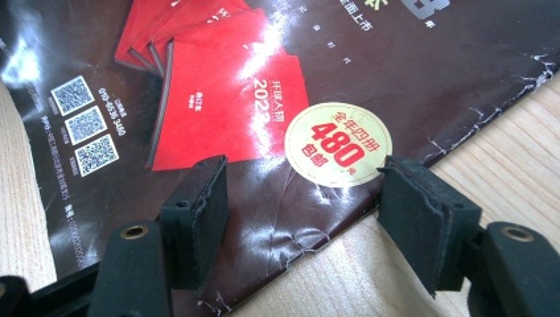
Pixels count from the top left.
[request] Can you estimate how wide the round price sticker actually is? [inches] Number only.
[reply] 1.8
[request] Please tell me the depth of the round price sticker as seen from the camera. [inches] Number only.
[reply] 4.9
